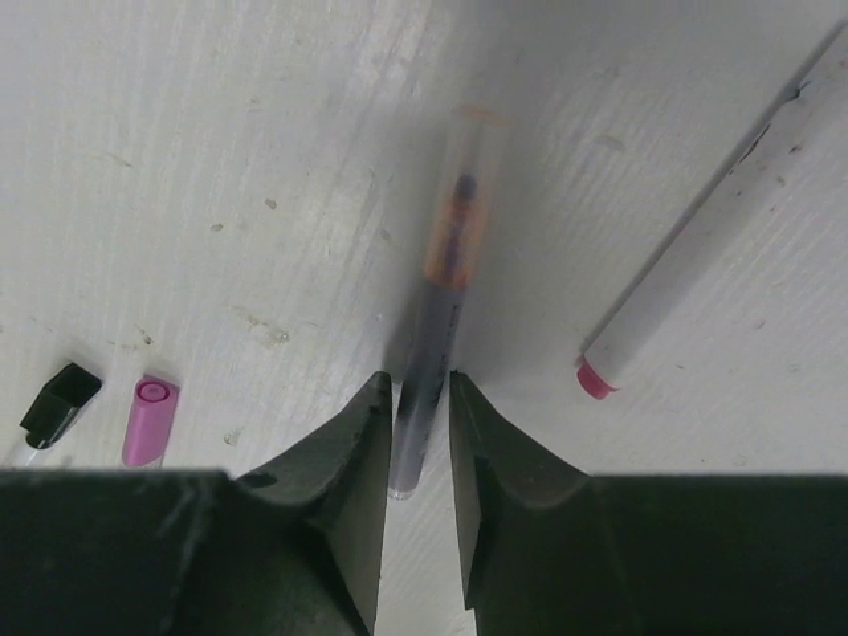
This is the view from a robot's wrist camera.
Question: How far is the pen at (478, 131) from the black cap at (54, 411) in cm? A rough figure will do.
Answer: 15 centimetres

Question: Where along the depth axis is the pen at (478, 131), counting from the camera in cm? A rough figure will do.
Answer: 11 centimetres

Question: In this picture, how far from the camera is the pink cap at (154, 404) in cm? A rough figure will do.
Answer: 16 centimetres

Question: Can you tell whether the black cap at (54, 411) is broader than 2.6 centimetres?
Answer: no

